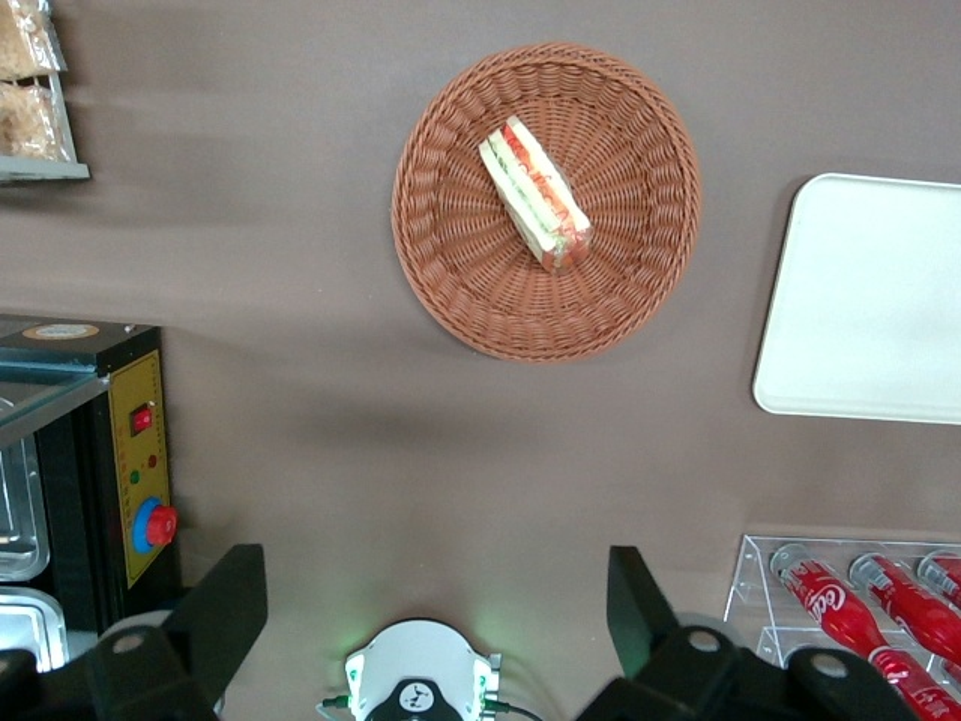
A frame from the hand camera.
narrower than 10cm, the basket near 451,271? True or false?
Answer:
false
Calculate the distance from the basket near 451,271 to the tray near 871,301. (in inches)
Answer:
18.5in
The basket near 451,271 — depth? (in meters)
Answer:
0.604m
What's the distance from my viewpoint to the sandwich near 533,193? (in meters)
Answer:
0.505m
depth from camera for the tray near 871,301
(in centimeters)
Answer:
64.6cm
